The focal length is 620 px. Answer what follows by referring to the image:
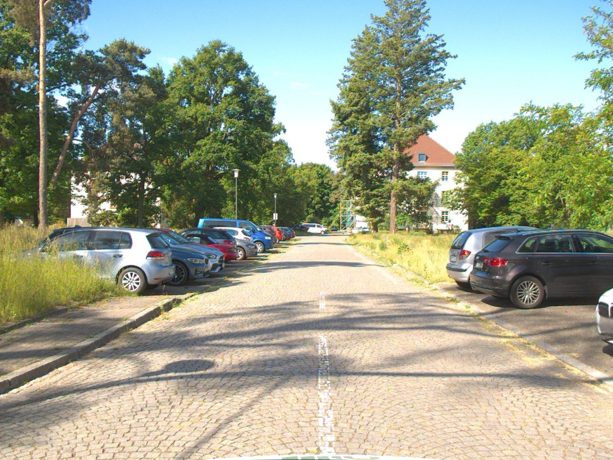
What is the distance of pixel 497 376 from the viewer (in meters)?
6.53

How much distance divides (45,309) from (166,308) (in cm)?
238

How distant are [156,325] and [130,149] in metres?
55.2

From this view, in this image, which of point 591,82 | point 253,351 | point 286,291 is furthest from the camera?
point 591,82

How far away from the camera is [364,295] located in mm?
14133

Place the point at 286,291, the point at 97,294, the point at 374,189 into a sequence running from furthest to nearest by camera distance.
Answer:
the point at 374,189, the point at 286,291, the point at 97,294

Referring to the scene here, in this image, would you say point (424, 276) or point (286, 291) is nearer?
point (286, 291)

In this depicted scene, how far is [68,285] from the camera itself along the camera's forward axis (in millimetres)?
11398

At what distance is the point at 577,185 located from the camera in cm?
1680

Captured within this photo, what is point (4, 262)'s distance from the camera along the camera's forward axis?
31.8ft

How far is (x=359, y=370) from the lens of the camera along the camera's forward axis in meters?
6.67

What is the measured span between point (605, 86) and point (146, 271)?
13.1 m

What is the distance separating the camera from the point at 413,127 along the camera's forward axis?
7442 centimetres

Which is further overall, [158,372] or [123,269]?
[123,269]

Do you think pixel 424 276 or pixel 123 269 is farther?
pixel 424 276

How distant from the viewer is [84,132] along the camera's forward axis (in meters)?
61.7

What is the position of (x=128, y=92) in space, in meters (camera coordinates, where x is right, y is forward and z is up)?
(-17.66, 61.06, 12.95)

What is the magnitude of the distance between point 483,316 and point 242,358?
5.85m

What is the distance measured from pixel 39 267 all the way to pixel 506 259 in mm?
8625

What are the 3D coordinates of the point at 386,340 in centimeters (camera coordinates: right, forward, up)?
(110, 855, -144)

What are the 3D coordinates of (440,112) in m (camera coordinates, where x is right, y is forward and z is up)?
(16.03, 74.57, 13.45)

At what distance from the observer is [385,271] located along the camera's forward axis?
21.8 metres

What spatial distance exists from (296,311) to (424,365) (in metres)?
4.79
